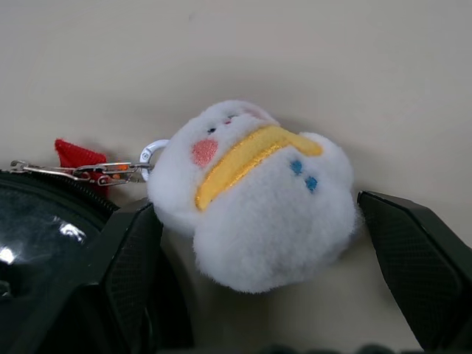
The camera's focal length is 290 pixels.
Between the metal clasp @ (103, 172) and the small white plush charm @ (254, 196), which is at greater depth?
The metal clasp is the more distant one.
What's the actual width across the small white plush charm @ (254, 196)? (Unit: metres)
About 0.056 m across.
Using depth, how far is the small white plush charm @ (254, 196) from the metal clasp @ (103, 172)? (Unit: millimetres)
Estimated: 70 mm.
